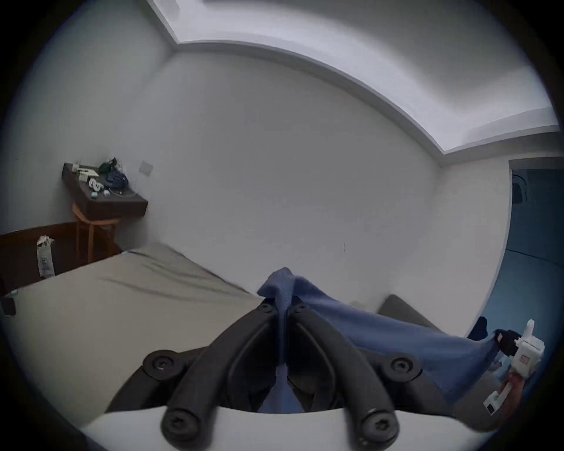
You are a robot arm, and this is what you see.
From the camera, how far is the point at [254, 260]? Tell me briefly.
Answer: Close to 1192 millimeters.
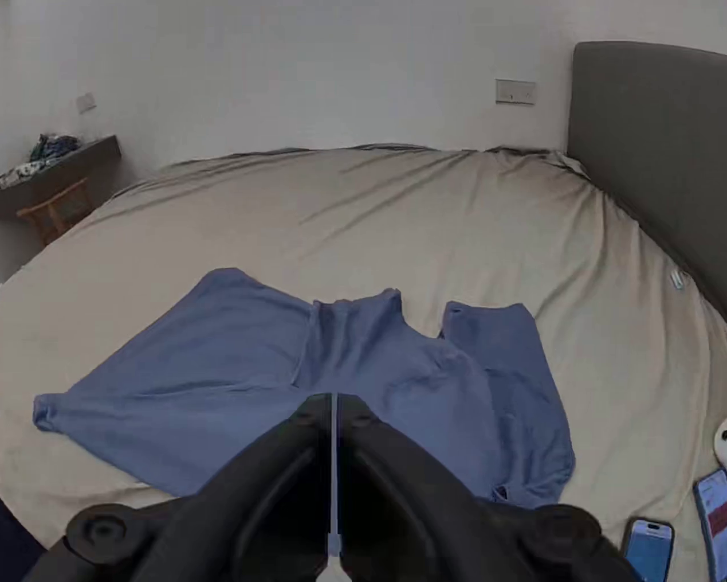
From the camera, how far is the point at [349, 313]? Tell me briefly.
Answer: Close to 497 millimeters.
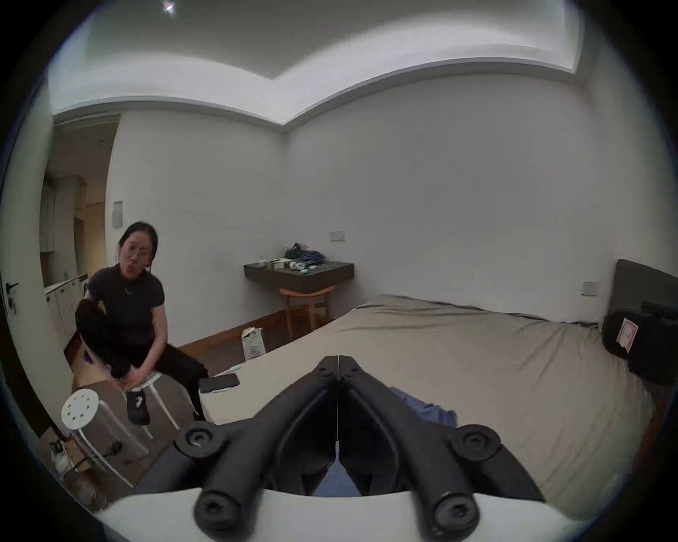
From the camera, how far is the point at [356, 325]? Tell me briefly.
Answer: Close to 1123 millimeters.
